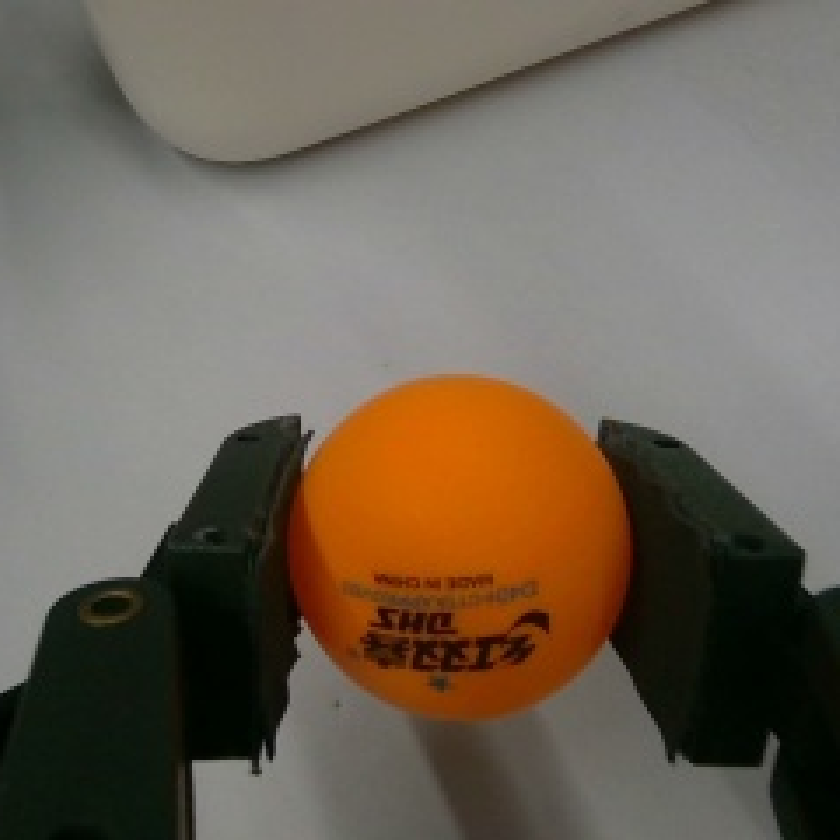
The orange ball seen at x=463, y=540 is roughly 3.1 centimeters across.
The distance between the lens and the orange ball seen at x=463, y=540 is 6.1 centimeters.
